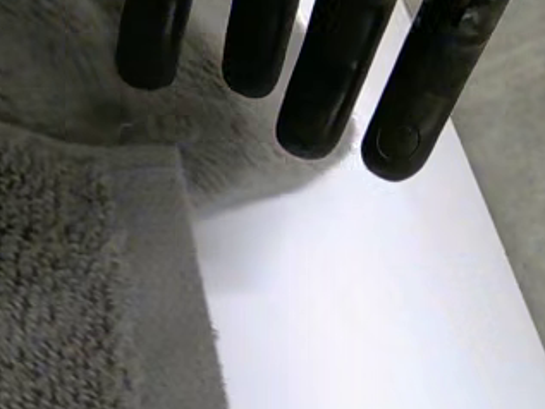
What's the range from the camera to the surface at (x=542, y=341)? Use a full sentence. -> The camera depth at the surface at (x=542, y=341) is 52.4 cm.
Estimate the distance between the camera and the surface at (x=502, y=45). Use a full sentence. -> From the viewpoint of this photo, the surface at (x=502, y=45) is 54.9 cm away.
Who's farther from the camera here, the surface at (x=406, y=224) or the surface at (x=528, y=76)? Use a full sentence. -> Between the surface at (x=406, y=224) and the surface at (x=528, y=76), the greater distance from the camera belongs to the surface at (x=528, y=76).
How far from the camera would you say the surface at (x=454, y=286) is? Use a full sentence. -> The image puts the surface at (x=454, y=286) at a depth of 43.4 cm.
